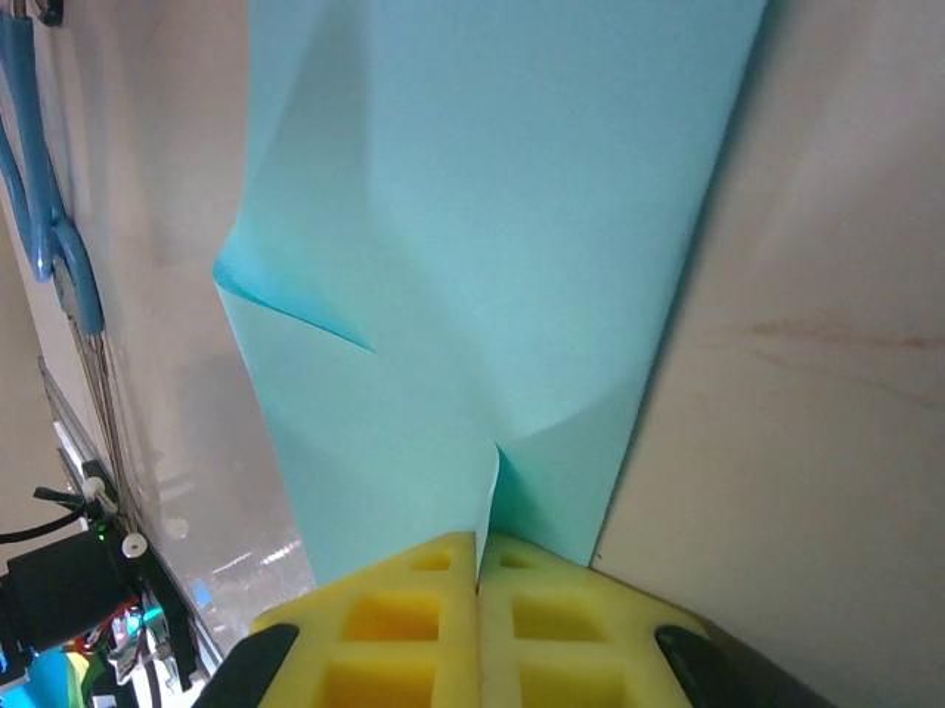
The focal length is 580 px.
How far past the fingertips, in the pointing direction, is the paper at pixel (454, 254)? In cm, please. Just the number.
=> 1.0
Move the jaws to point at the paper at pixel (454, 254): how far each way? In cm, please.
=> left 0.4; up 4.8
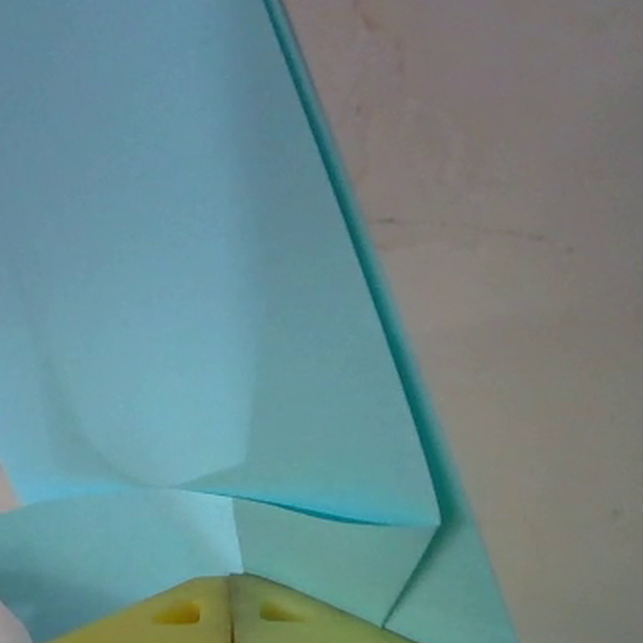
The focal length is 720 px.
How far past the fingertips, in the pointing direction, is the light-blue paper at pixel (73, 102)? In cm, please. Just the number.
=> 1.4
Move the jaws to point at the light-blue paper at pixel (73, 102): how far each way? In cm, please.
=> left 1.8; up 6.2
